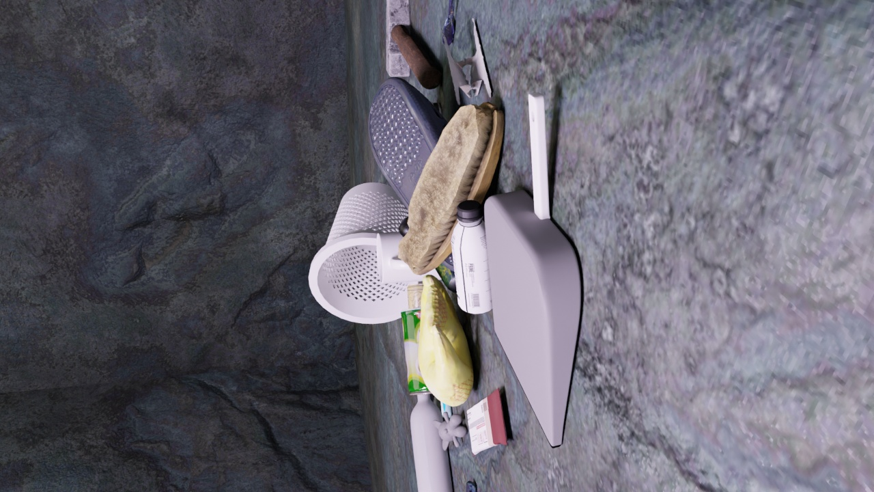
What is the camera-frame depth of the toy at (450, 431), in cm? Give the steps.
Opposite edges: (445, 412), (457, 447)
Physical size across the view ≈ 5.1 cm
Apparent size = √((457 - 445)² + (447 - 412)²) = 37 px
Focal length ≈ 630 px
Depth = focal length × physical size / apparent size = 630 × 5.1 / 37 = 86.8 cm
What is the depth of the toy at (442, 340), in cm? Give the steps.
Opposite edges: (425, 275), (455, 407)
Physical size across the view ≈ 16.6 cm
Apparent size = √((455 - 425)² + (407 - 275)²) = 135 px
Depth = focal length × physical size / apparent size = 630 × 16.6 / 135 = 77.5 cm
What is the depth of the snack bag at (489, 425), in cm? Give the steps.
Opposite edges: (496, 389), (505, 444)
Physical size across the view ≈ 6.3 cm
Apparent size = √((505 - 496)² + (444 - 389)²) = 56 px
Depth = focal length × physical size / apparent size = 630 × 6.3 / 56 = 70.9 cm
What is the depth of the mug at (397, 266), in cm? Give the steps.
Opposite edges: (397, 232), (397, 282)
Physical size across the view ≈ 7.1 cm
Apparent size = 282 - 232 = 50 px
Depth = focal length × physical size / apparent size = 630 × 7.1 / 50 = 89.5 cm
